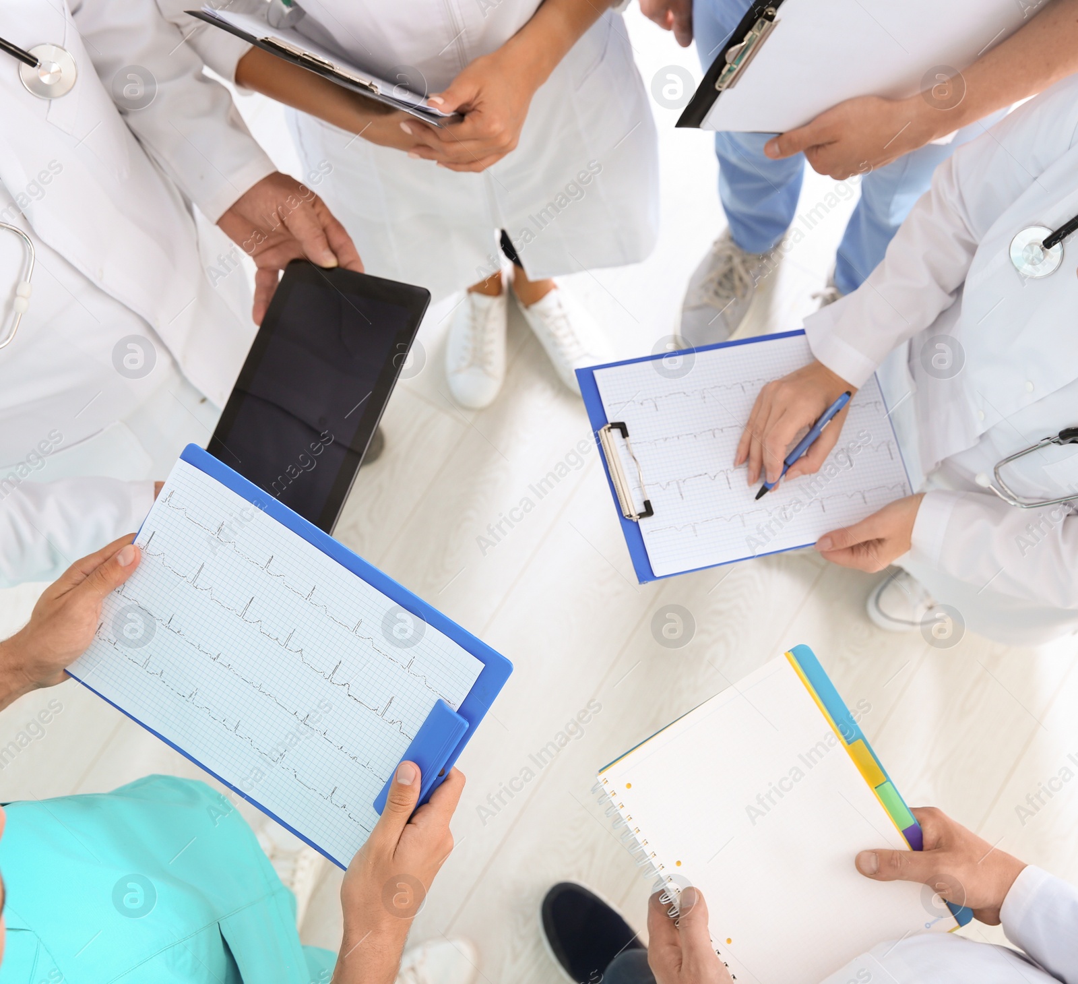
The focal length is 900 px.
Tell me how far it is between the blue clipboard at (438,723) and the black digital tablet at (318,385). (Unit: m) Tell me briefly.
That's roughly 0.37 metres.

Please compute the straight-line distance between the ecg graph paper at (269,662) and the white sneaker at (477,350). (Unit: m) Tell me briefly.
I'd say 0.73 metres.

Straight-line distance, the clipboard metal clip at (316,62) to pixel (815,790)? (Unit: m) Tell me briefly.
About 0.82 metres.

I need to know which is nearer the camera, the black digital tablet at (318,385) or the ecg graph paper at (269,662). Tell me briefly.
It looks like the ecg graph paper is nearer.

